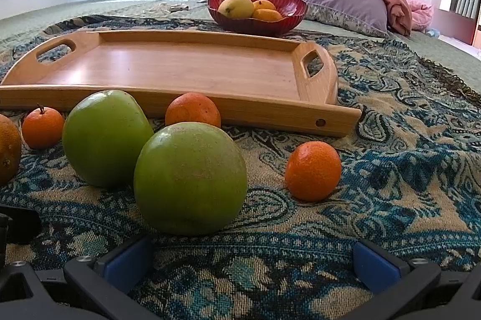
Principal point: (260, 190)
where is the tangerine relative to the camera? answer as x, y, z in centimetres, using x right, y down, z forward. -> (3.4, 0.2, 16.7)
